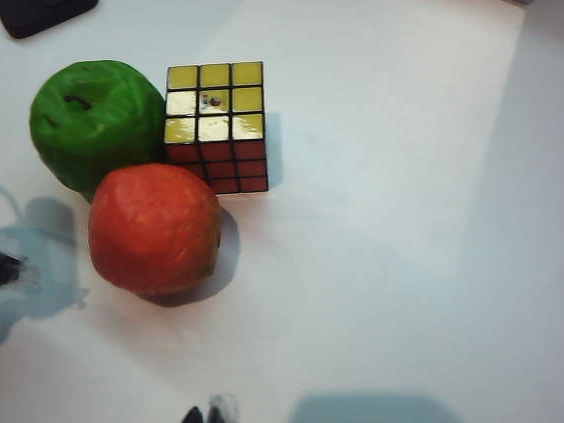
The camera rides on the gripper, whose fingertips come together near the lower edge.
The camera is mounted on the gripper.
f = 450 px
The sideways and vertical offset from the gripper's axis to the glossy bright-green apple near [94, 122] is eight centimetres to the left and one centimetre up.
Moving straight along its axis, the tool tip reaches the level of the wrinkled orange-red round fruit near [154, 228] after twelve centimetres.
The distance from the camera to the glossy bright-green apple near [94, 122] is twenty-four centimetres.
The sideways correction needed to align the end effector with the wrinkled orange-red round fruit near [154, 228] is four centimetres to the left.
